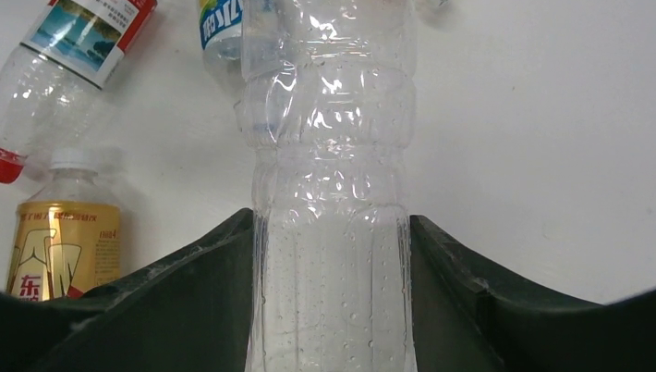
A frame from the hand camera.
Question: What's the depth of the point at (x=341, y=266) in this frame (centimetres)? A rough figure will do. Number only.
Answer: 11

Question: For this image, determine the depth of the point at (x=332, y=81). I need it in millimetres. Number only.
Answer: 111

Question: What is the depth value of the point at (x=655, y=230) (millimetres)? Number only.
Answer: 309

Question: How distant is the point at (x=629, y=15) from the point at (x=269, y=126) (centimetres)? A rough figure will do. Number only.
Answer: 39

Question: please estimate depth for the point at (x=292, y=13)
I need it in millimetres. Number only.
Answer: 115

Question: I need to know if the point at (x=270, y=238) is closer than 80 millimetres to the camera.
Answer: no

